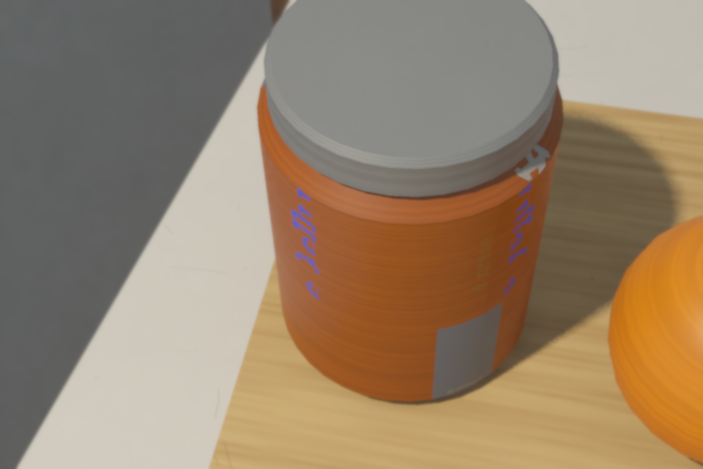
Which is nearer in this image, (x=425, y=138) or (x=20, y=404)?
(x=425, y=138)

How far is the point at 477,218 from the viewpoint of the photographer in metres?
0.288

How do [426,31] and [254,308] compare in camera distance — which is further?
[254,308]

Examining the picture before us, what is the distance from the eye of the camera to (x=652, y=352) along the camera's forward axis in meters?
0.314

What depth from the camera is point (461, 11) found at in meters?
0.305

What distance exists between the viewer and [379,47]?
0.973ft

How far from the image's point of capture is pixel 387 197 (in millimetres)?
284

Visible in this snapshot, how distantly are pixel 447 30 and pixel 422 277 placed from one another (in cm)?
6.9

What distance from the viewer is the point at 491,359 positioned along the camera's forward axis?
1.175ft

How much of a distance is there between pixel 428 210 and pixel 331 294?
0.053 m

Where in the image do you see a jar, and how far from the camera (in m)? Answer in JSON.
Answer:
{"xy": [408, 185], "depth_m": 0.278}

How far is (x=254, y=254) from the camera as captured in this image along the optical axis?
0.407 meters

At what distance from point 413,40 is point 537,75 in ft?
0.116

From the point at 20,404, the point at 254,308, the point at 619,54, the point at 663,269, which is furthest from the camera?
the point at 20,404

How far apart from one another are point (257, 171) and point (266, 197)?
1.4 centimetres

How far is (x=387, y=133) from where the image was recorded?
0.277m

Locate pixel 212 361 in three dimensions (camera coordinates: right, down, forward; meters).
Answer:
(-0.048, 0.044, 0.379)

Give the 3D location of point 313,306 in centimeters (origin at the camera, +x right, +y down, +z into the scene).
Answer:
(-1.2, 2.2, 33.6)
